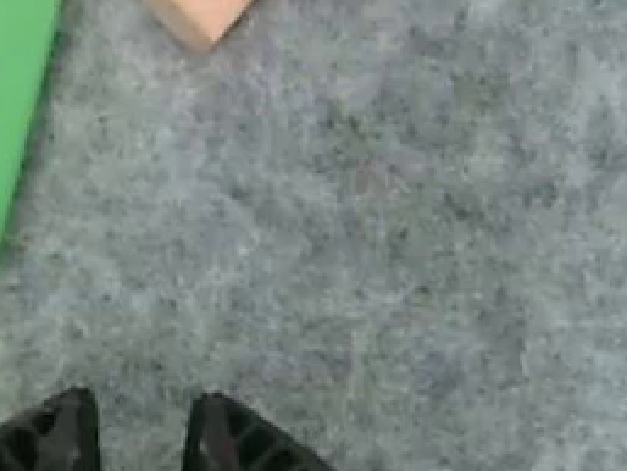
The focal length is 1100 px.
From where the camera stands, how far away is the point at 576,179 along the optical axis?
15.8cm

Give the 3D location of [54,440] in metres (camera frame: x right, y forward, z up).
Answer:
(-0.026, 0.110, -0.021)

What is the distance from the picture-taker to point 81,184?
0.433 feet

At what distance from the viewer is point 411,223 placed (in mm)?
148

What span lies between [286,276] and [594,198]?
0.154 feet

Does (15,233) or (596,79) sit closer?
(15,233)

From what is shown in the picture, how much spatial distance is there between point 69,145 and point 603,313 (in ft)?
0.253

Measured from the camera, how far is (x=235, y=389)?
0.137 meters

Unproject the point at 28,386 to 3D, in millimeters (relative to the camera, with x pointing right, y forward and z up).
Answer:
(-34, 128, -18)

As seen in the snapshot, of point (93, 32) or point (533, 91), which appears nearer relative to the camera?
point (93, 32)

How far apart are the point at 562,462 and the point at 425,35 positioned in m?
0.060

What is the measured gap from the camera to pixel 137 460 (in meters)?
0.132

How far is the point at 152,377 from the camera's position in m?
0.133

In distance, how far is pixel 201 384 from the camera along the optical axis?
136mm

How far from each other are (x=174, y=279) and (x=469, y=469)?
0.047m

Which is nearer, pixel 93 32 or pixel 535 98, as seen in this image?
pixel 93 32

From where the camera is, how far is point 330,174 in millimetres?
144

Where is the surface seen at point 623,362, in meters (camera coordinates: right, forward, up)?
(0.043, 0.158, -0.018)

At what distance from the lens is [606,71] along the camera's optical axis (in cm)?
16.1

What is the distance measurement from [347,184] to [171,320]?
30 millimetres

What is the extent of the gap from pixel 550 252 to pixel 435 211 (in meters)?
0.018
